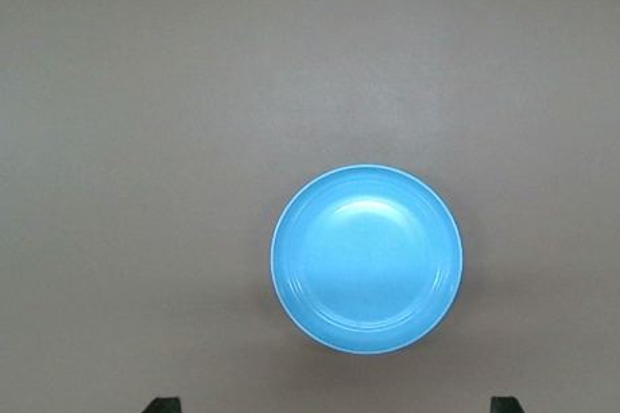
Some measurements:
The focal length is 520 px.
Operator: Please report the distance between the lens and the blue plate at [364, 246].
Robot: Maybe 556 millimeters.
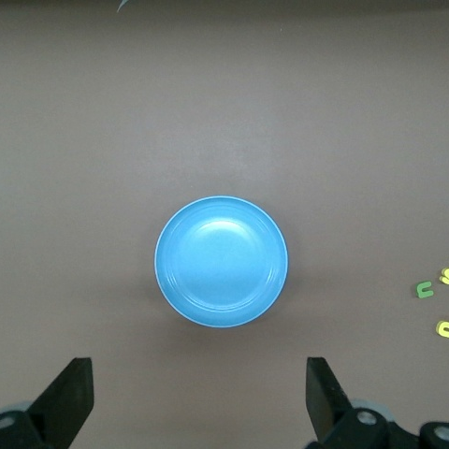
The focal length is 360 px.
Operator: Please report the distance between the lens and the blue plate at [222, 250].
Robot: Maybe 556 millimeters.
